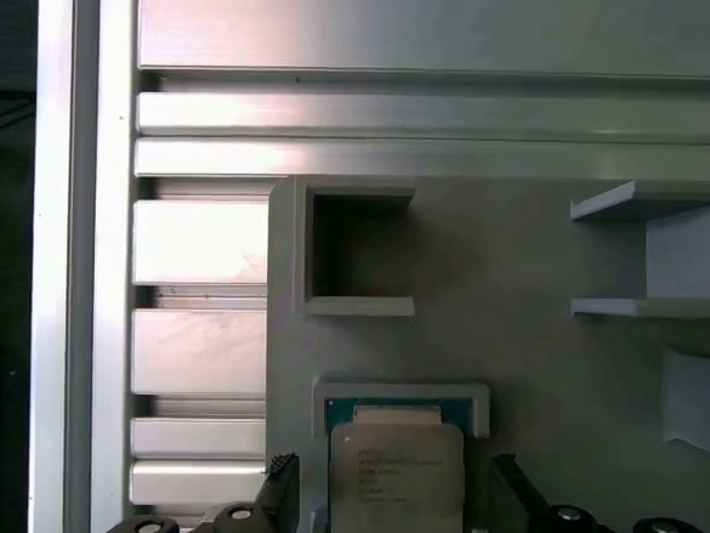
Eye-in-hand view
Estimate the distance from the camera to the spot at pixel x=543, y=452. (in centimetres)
16.7
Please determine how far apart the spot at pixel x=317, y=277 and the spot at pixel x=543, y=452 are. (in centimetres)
10.2
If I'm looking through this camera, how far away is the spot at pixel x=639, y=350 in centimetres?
16.8
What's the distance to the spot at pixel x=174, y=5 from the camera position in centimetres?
18.1
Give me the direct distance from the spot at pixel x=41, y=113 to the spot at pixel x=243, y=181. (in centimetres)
7.8
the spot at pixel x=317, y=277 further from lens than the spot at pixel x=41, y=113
No
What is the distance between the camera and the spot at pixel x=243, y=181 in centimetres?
17.9
